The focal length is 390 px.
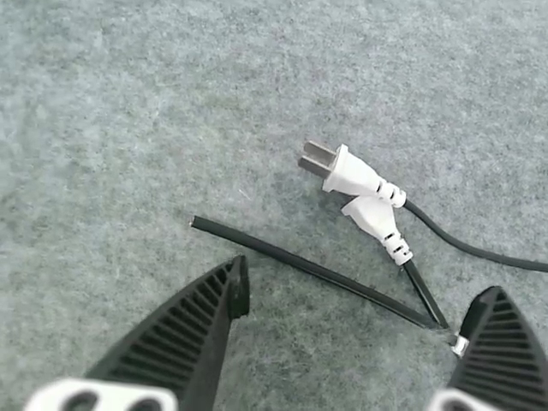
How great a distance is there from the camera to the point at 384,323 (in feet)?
0.55

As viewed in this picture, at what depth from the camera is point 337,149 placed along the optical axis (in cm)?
17.6

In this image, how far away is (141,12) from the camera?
0.638 feet

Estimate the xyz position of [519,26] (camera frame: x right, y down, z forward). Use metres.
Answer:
(0.163, -0.123, 0.265)

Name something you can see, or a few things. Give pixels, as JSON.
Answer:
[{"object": "loose black cable", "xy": [308, 265]}]

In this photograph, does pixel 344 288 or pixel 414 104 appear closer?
pixel 344 288

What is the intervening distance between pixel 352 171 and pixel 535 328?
116 millimetres

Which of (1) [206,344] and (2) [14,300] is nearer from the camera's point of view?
(1) [206,344]

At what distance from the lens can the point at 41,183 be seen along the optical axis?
15.6cm

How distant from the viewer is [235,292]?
11.7 centimetres

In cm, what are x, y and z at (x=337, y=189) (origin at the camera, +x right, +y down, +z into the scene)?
(2.4, -0.7, 16.8)

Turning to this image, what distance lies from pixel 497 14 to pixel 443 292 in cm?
20.4

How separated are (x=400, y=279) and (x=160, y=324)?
117mm

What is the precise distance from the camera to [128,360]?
83 millimetres

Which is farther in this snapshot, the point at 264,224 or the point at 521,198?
the point at 521,198

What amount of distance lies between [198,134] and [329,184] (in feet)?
0.21

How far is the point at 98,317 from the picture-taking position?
0.470ft

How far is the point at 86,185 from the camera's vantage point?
0.525 feet
